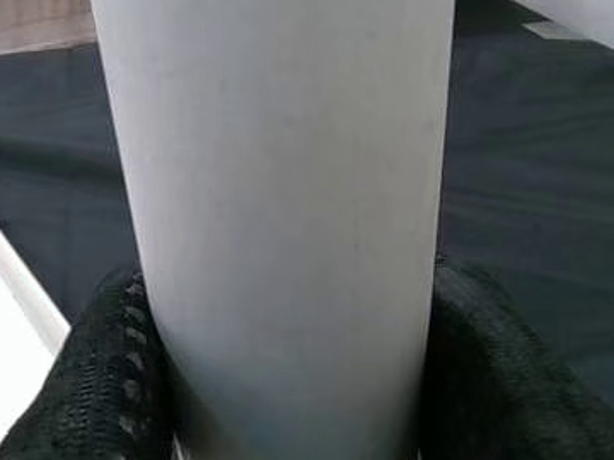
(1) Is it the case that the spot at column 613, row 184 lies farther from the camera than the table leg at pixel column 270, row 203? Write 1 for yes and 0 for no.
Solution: 1
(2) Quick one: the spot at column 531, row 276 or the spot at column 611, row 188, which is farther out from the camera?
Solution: the spot at column 611, row 188
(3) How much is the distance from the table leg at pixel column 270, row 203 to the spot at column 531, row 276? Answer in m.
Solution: 0.328 m
